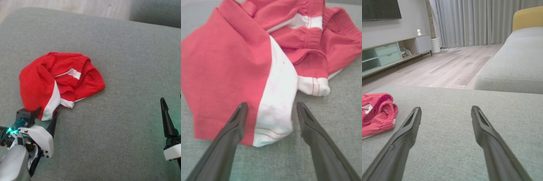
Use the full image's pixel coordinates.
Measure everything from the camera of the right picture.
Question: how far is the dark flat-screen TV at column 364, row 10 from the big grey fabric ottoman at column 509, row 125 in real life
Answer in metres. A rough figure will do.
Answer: Estimated: 2.52 metres.

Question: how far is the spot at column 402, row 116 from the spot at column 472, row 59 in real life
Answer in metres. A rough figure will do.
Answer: Estimated: 2.07 metres.

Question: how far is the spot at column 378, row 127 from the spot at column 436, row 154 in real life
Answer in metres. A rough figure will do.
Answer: Estimated: 0.13 metres.

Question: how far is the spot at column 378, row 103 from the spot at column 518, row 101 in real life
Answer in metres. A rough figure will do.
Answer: Estimated: 0.32 metres.

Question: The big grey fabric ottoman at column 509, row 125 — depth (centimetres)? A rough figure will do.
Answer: Somewhere near 21 centimetres.

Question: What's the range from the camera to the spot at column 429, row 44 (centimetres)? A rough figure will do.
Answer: It's about 293 centimetres away.

